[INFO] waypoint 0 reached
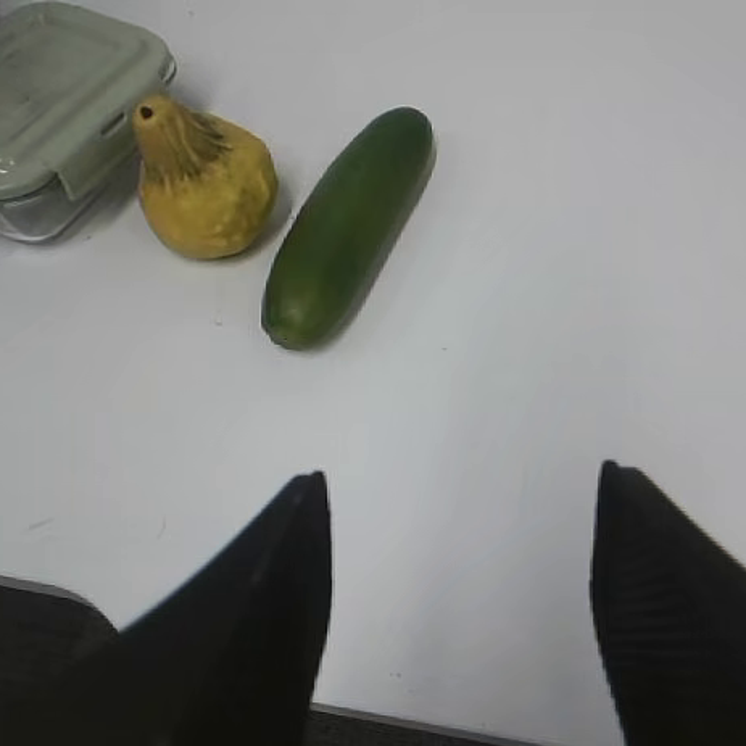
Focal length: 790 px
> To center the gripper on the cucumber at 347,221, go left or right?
Left.
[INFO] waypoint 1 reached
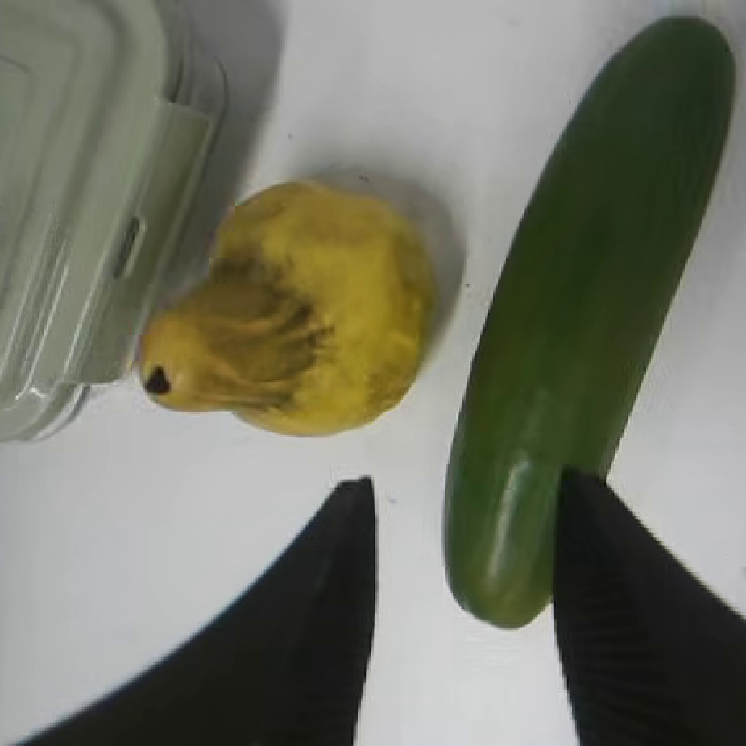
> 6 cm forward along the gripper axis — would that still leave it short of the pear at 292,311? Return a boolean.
True
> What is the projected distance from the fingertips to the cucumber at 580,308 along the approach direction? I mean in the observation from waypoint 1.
Around 9.6 cm.
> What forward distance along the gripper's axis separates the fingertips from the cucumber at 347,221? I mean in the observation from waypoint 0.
Around 30.1 cm.
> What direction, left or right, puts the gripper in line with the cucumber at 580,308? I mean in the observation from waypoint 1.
Right.
